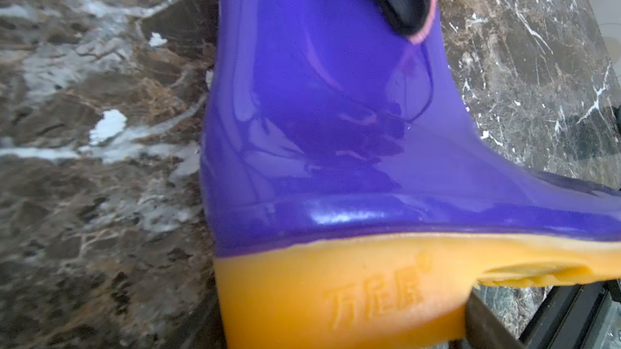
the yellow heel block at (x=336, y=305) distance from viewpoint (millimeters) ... 63
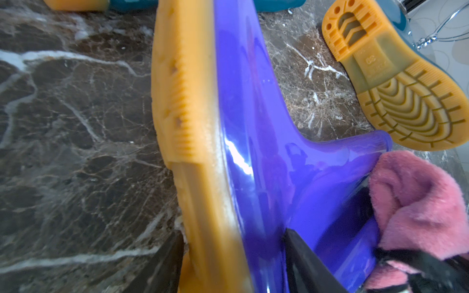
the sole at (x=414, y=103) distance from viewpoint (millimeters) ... 212
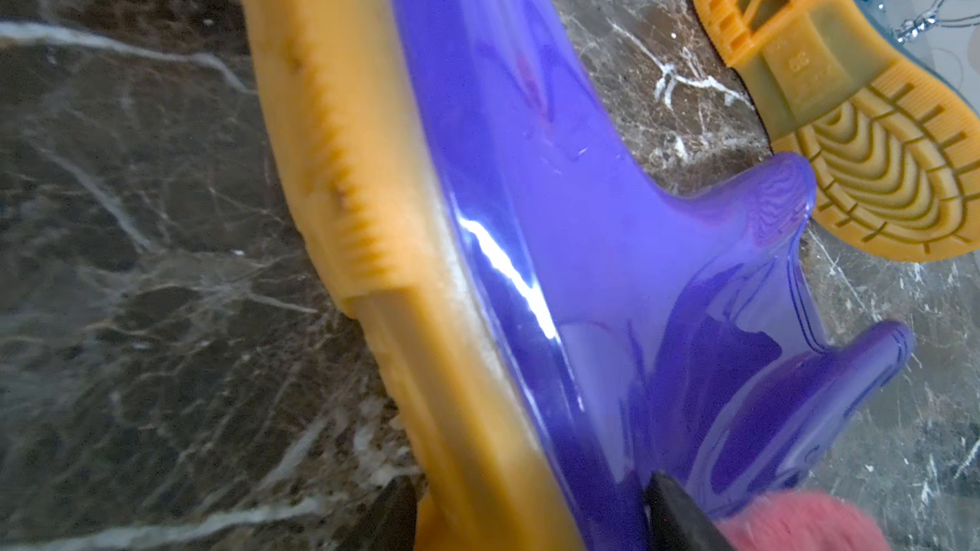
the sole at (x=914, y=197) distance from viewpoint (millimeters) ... 226
